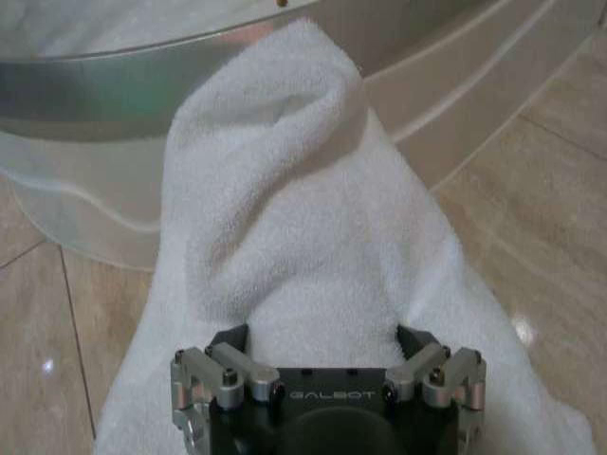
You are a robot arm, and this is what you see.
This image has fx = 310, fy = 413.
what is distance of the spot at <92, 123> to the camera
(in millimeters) about 269 mm
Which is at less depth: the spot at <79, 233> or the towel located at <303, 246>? the towel located at <303, 246>
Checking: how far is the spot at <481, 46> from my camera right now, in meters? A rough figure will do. about 0.29 m
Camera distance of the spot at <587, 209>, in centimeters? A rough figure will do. about 35 cm
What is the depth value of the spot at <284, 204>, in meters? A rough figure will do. about 0.19 m
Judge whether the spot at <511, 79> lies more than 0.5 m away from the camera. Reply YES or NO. NO
